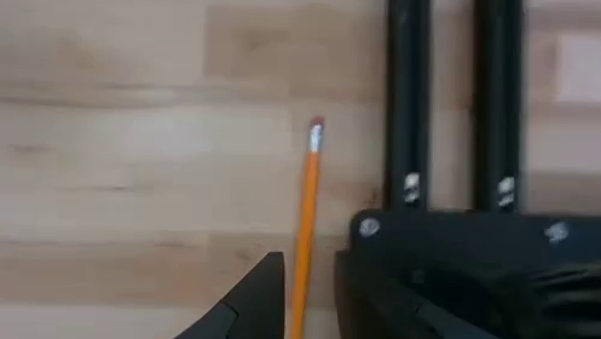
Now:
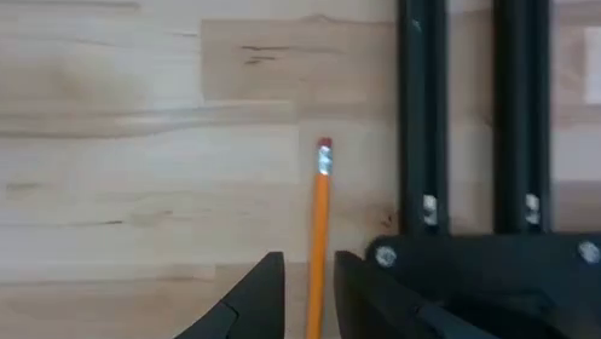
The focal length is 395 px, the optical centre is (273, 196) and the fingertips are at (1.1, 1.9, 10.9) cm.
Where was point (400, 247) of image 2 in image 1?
[384, 218]
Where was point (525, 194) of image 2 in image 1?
[500, 176]
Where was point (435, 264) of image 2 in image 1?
[416, 236]
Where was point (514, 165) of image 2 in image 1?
[490, 149]
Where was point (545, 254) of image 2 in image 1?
[518, 233]
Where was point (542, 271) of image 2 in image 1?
[515, 247]
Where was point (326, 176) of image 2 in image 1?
[317, 154]
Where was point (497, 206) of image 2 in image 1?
[474, 186]
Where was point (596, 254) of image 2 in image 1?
[565, 235]
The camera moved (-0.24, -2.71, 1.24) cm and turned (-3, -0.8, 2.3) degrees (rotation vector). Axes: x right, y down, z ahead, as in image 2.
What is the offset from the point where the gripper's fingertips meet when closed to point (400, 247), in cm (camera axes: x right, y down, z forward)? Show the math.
In image 1: (384, 218)
Lens distortion: small
Without the rotation = (384, 218) rotated by (3, 0.8, -2.3) degrees = (390, 193)
Parallax in y = 193 - 247 = -54 px
Pixels from centre = 193 - 196 = -3 px
Depth = (focal length * move down - pixels from centre * move ahead) / parallax = (395 * (-2.71) - (-3) * 1.24) / (-54) = (-1070.45 - (-3.72)) / (-54) = -1066.73 / (-54) = 19.8 cm
Right of the camera = (x - centre x) * depth / focal length = (400 - 273) * 19.8 / 395 = 6.4 cm
Down from the camera = (y - centre y) * depth / focal length = (247 - 196) * 19.8 / 395 = 2.6 cm
Offset = (right, down, depth) - fingertips = (6.4, 2.6, 19.8) - (1.1, 1.9, 10.9) = (5.3, 0.7, 8.9) cm
Between the fingers? no
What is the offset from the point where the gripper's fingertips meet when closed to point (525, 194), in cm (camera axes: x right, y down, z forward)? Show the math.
In image 1: (500, 176)
Lens distortion: small
Without the rotation = (500, 176) rotated by (3, 0.8, -2.3) degrees = (507, 146)
Parallax in y = 146 - 194 = -48 px
Pixels from centre = 146 - 196 = -50 px
Depth = (focal length * move down - pixels from centre * move ahead) / parallax = (395 * (-2.71) - (-50) * 1.24) / (-48) = (-1070.45 - (-62)) / (-48) = -1008.45 / (-48) = 21.0 cm
Right of the camera ≈ 13.6 cm
Down from the camera ≈ -0.1 cm
Offset = (right, down, depth) - fingertips = (13.6, -0.1, 21.0) - (1.1, 1.9, 10.9) = (12.5, -2.0, 10.1) cm
Between the fingers? no
